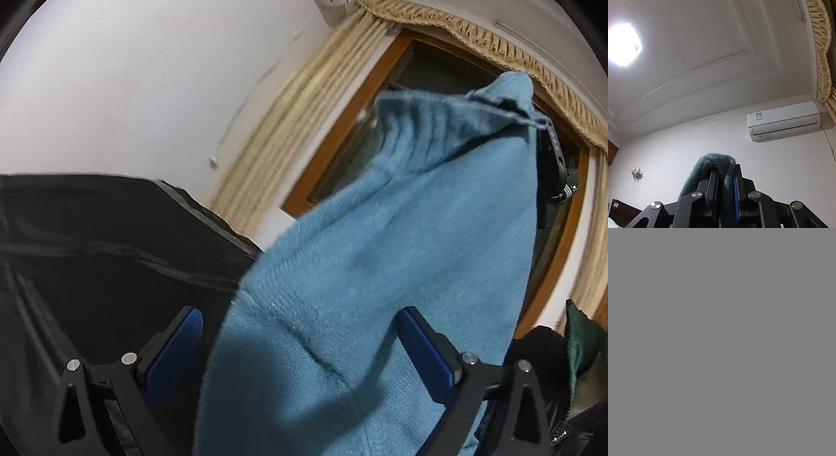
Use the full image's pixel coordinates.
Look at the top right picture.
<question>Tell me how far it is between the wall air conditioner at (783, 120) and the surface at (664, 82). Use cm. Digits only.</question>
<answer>163.3</answer>
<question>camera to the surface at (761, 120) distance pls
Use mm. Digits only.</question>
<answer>1415</answer>
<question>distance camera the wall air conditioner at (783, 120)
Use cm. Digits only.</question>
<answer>132.7</answer>
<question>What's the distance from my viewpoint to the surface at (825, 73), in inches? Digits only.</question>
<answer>43.9</answer>
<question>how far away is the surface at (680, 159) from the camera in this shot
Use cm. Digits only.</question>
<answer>167.3</answer>
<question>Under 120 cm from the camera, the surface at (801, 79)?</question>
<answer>no</answer>
